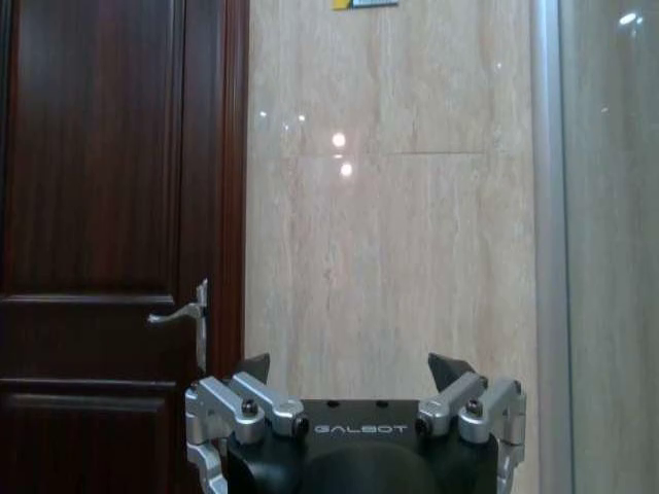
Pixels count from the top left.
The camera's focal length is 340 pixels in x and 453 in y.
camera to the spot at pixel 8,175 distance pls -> roughly 73.8 centimeters
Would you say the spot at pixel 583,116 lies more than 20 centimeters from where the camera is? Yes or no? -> yes
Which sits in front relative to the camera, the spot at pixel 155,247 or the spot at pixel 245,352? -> the spot at pixel 245,352
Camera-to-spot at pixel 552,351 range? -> roughly 51.0 centimeters
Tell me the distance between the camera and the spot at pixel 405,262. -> roughly 56.0 centimeters
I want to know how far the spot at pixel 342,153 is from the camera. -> roughly 58.0 centimeters
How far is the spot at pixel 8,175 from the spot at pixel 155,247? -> roughly 37.2 centimeters
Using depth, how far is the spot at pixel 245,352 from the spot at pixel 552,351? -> roughly 49.5 centimeters
